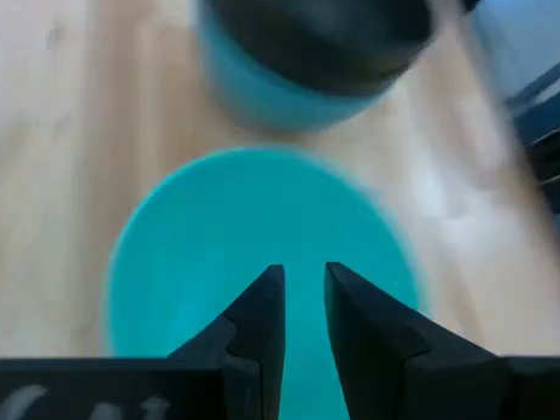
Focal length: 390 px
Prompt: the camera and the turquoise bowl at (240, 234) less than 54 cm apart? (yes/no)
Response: Yes.

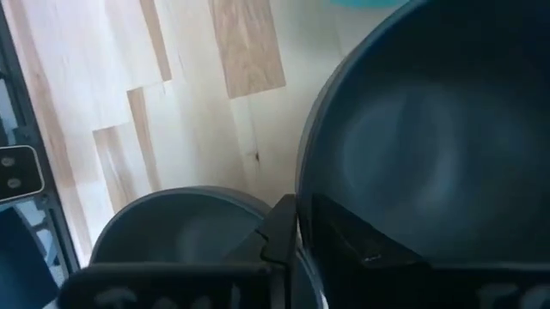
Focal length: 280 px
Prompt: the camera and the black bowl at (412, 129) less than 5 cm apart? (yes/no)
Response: No.

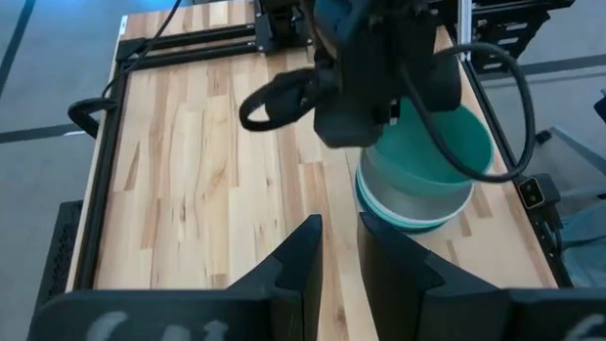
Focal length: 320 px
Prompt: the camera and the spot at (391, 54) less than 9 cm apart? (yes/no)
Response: No.

